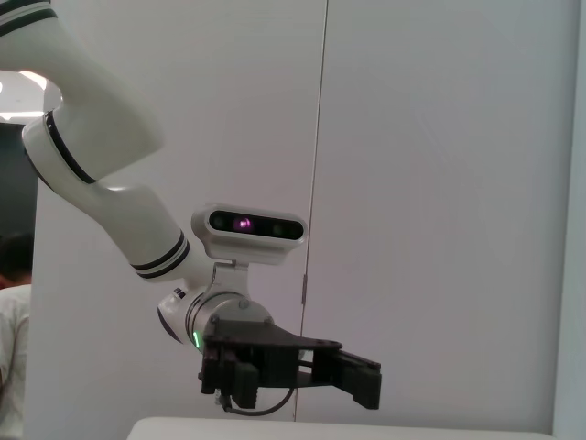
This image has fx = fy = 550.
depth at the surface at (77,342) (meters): 0.716
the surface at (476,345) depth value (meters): 0.764
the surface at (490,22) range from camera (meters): 0.764
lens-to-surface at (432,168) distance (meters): 0.761
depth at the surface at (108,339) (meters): 0.717
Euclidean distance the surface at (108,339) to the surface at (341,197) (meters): 0.356
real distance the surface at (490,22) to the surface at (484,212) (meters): 0.259
